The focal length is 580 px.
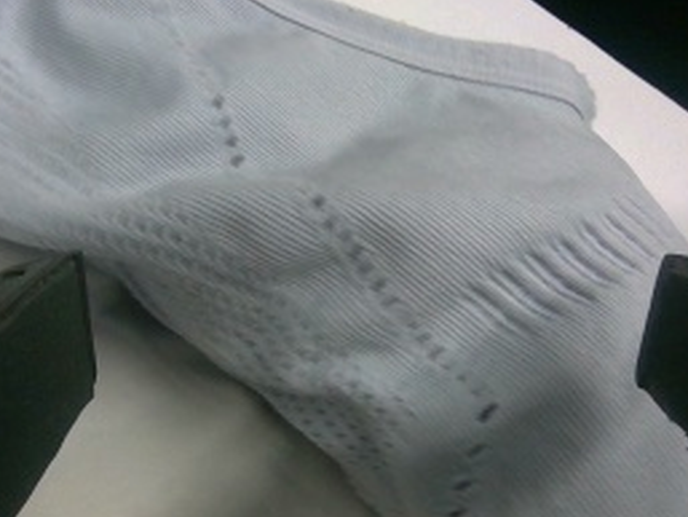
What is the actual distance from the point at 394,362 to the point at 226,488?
0.190ft

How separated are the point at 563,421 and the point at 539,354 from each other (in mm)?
14

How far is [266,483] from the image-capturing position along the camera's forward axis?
14.2 centimetres

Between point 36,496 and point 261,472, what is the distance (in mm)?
50

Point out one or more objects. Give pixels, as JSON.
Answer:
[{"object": "cloth", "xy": [346, 186]}]

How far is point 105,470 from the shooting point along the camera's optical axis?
0.424 ft

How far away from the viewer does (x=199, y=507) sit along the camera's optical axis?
0.435 ft

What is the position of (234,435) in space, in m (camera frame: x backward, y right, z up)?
(-0.145, -0.028, -0.044)

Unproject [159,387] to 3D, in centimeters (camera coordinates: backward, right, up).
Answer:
(-14.5, -4.7, -3.3)

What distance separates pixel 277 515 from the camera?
0.453 ft

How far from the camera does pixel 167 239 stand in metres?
0.104

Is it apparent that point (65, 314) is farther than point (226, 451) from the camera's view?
No

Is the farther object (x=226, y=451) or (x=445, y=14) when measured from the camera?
(x=445, y=14)

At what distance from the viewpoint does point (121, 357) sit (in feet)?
0.478

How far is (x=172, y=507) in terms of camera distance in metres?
0.130

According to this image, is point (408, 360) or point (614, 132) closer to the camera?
point (408, 360)

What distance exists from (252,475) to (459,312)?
6.9 cm

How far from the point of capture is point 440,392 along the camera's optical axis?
0.360 feet
